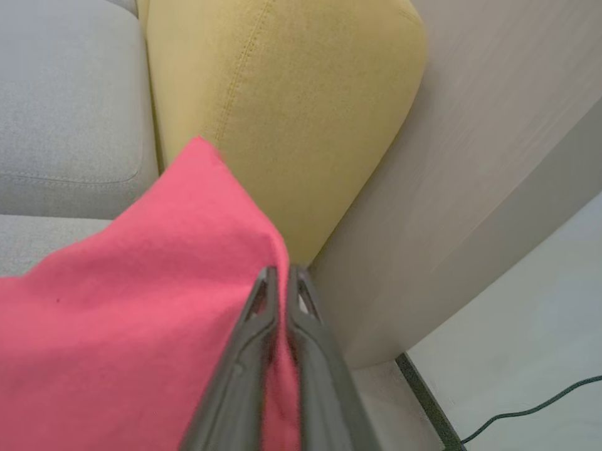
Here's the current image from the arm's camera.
### Pixel (596, 156) vs pixel (294, 38): is the first one nearer the camera? Write 1 for yes and 0 for no.
0

### What's the depth of pixel (450, 433) in this frame? Reply in plain English.
68 cm.

### What distance is pixel (306, 33) from the camera at? Reply in plain English.
Pixel (306, 33) sits about 36 cm away.

